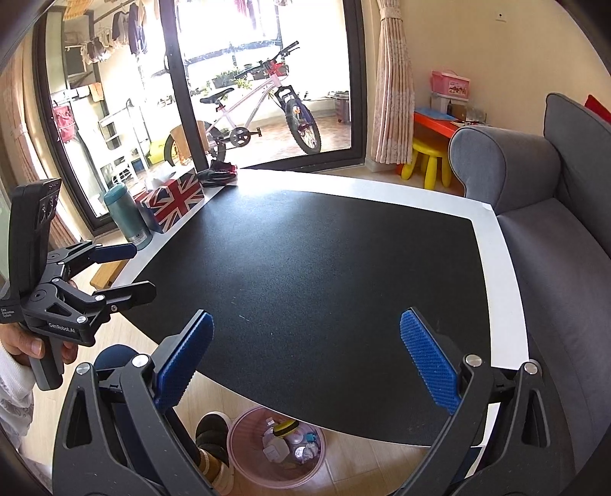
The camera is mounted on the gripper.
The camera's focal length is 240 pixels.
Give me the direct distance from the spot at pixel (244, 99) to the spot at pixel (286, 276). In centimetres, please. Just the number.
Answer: 156.1
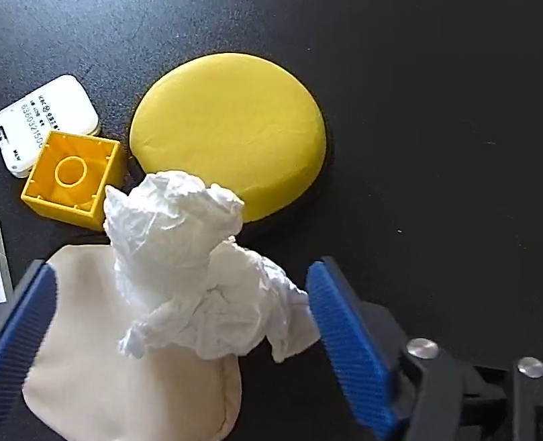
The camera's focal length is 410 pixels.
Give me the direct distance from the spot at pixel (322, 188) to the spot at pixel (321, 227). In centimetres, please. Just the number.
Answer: 1.7
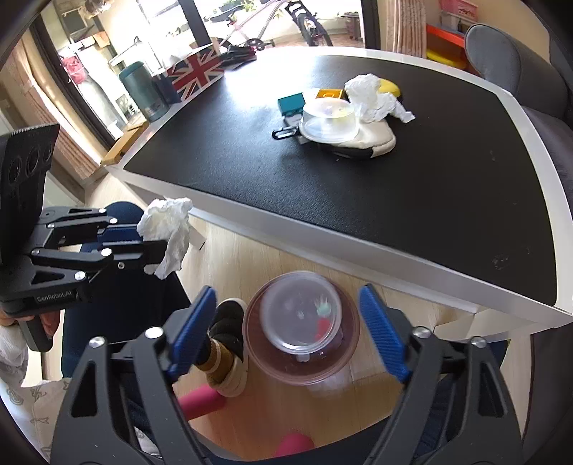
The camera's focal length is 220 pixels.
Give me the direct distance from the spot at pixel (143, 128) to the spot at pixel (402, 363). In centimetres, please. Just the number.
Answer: 56.2
